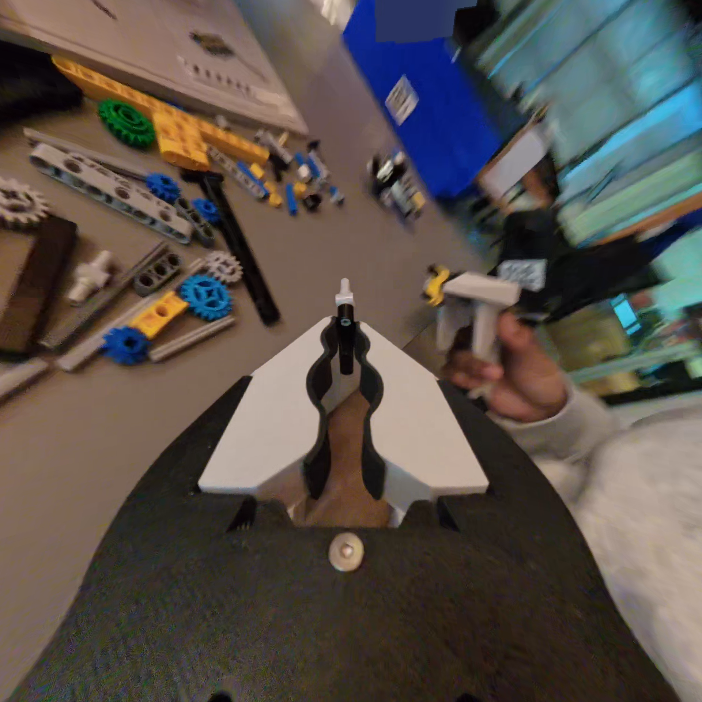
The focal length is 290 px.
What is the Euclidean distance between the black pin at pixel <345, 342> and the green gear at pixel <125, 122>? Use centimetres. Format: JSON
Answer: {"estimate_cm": 14.4}
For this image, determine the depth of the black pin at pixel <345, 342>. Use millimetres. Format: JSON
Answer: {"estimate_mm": 138}
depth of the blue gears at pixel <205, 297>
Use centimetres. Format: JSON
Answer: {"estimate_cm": 13.2}
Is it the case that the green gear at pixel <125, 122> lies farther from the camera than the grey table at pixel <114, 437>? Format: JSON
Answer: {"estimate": true}
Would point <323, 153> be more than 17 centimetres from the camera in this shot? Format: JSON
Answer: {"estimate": true}
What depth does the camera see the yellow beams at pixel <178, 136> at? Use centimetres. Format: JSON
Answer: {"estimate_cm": 15.4}
